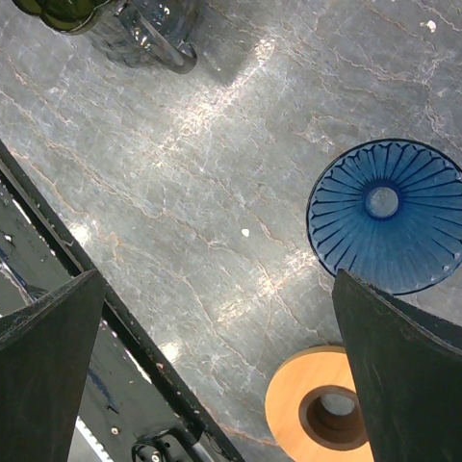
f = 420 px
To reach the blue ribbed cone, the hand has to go right.
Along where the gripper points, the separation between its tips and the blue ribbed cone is 13.4 centimetres.
